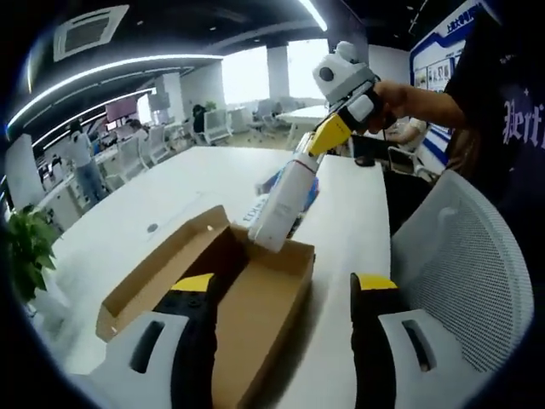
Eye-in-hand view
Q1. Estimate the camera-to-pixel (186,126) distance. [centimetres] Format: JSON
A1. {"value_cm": 304.0}

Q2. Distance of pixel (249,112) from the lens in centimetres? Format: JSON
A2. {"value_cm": 436.4}

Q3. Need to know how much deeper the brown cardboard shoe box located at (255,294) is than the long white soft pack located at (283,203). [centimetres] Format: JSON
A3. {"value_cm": 12.3}

